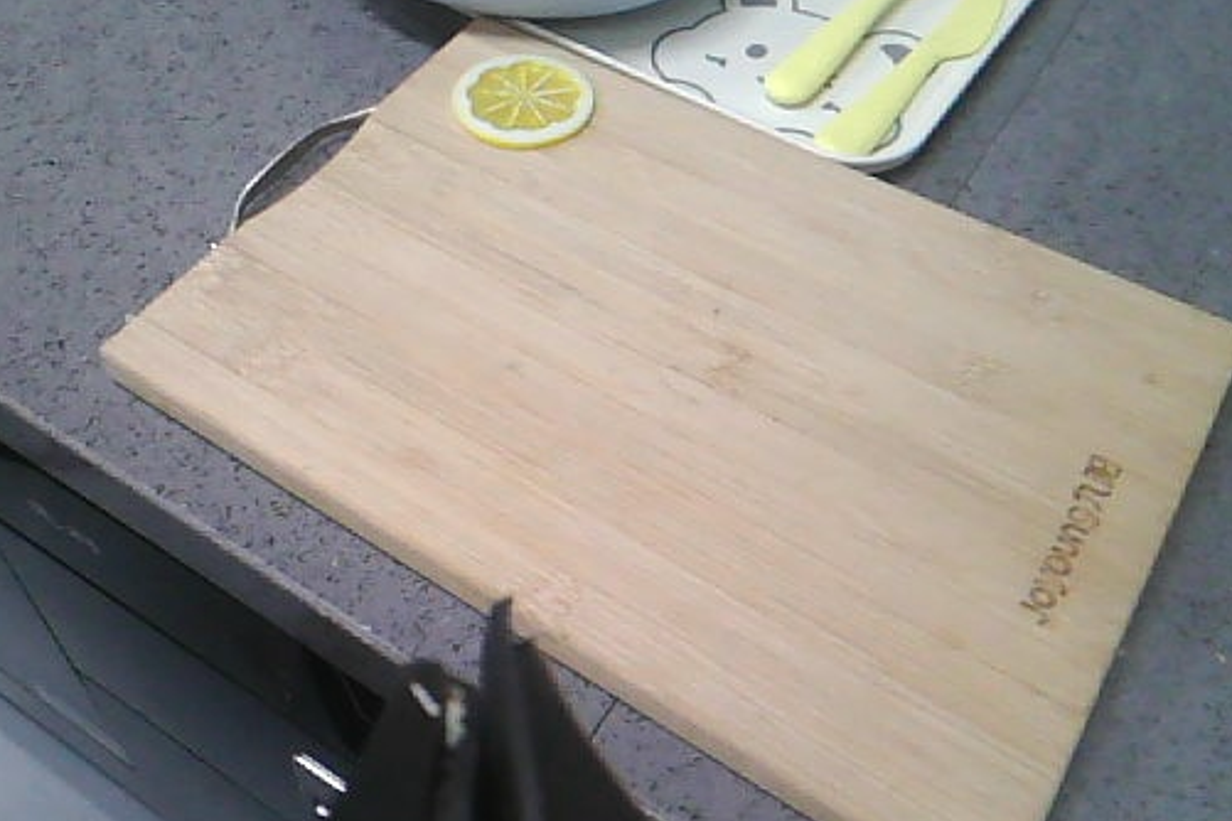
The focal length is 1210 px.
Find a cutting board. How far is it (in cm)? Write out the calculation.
Position in the image: (807, 453)
Endpoints: (215, 249), (1123, 629)
Apparent span = √((1123 - 215)² + (629 - 249)²) = 984 px
Physical span ≈ 32.7 cm
Distance from the camera = focal length · physical span / apparent span = 1210 · 32.7 / 984 = 40.2 cm
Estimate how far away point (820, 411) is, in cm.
40.8
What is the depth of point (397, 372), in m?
0.420
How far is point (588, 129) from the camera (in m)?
0.495
